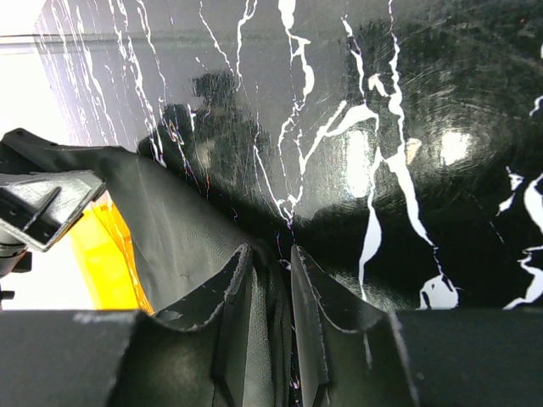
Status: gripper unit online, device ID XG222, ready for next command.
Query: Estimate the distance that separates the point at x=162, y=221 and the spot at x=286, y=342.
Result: 0.130 meters
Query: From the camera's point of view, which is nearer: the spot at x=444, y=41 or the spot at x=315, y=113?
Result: the spot at x=444, y=41
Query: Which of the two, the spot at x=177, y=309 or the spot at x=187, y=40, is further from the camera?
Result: the spot at x=187, y=40
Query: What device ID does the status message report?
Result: The reported device ID is XG222.
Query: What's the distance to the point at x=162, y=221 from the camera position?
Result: 0.249 meters
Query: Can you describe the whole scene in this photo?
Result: A gripper with dark fingers reaches over a shiny black surface that is covered in jagged white cracks or peeling patches. A dark piece of fabric stretches from the left side down to the fingers. At the left edge there is also a bright yellow-orange item and a grey and black mechanical-looking object.
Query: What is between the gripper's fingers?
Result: A fold of dark fabric is between the gripper's fingers.
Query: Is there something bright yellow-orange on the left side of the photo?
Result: Yes, a bright yellow-orange item is visible on the left.
